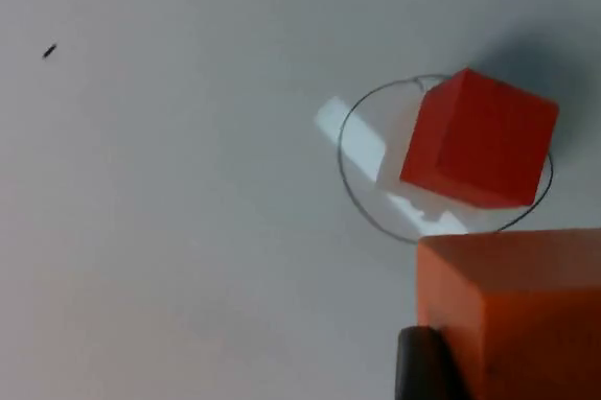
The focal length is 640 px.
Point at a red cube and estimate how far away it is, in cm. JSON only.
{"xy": [479, 145], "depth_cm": 28.4}
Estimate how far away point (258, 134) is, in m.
0.324
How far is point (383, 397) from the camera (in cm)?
32.4
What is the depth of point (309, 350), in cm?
31.8
